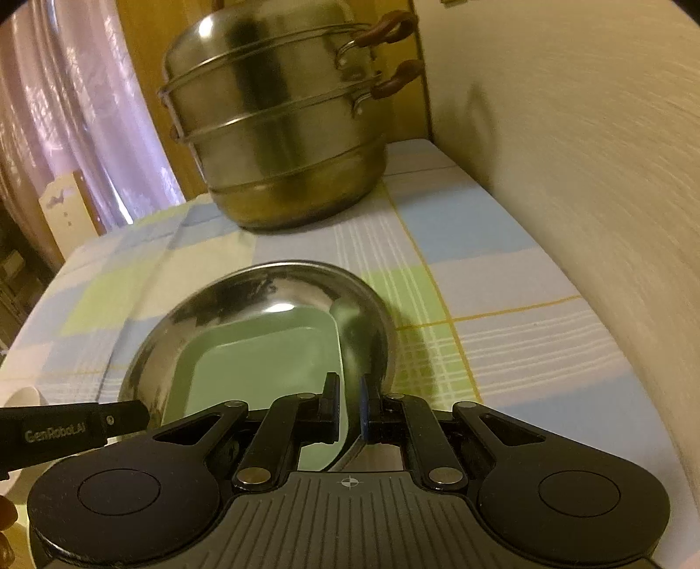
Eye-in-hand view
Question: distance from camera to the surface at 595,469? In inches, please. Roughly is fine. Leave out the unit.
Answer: 2

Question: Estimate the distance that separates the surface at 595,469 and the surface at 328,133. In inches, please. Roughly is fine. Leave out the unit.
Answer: 14

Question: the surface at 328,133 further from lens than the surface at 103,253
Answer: no

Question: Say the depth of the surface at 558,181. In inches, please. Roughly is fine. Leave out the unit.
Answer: 9

